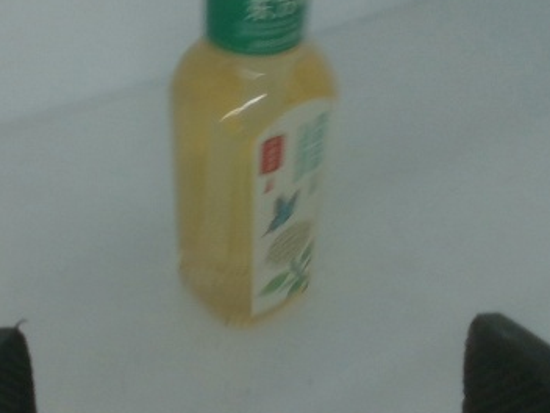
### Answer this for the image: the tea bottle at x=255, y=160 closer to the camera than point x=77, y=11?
Yes.

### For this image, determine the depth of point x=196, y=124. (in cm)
28.8 cm.

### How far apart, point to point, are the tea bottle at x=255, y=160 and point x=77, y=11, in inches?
9.2 in.

